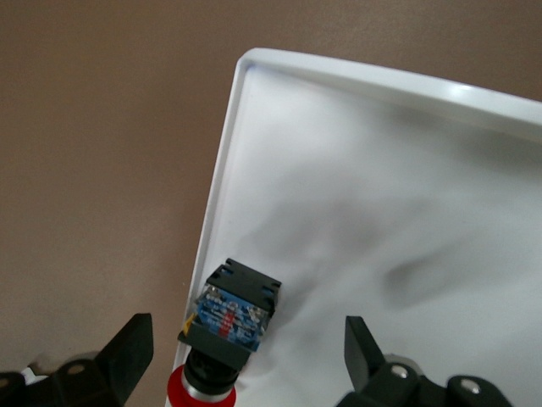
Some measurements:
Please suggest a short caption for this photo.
Gripper over a tray's corner
What's the depth to the spot located at (381, 213)? Tell me briefly.
Approximately 17.3 centimeters.
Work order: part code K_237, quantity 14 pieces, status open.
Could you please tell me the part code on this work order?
The part code on the work order is K_237.
Who's farther from the camera here, pixel (403, 79) or the button located at (229, 318)? Tell me briefly.
That would be the button located at (229, 318).
hey which is further back, pixel (93, 266) or pixel (297, 391)
Tell me briefly.
That's pixel (93, 266).
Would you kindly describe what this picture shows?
A black and red component with a blue patterned section sits at the edge of a white, raised-rim tray on a brown surface, with black gripper fingers at the bottom of the view.
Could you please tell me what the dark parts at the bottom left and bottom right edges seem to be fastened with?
Metal screws or bolts
Please compute the straight-line distance between pixel (124, 376) and the button located at (229, 318). Tell me briefly.
5.0 centimeters or so.
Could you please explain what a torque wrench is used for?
A torque wrench is used to tighten a nut or bolt to a specific torque.
